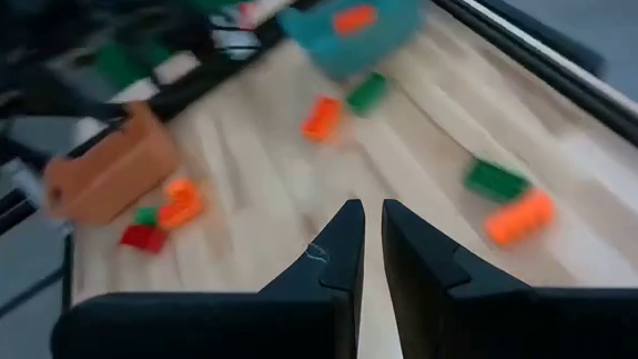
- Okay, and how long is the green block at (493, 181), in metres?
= 0.057
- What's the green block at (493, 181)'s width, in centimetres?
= 3.6
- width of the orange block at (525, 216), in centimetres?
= 3.1
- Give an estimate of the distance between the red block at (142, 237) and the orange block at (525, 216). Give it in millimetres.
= 505
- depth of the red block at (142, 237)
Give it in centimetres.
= 52.4
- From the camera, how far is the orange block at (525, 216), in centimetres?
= 34.5
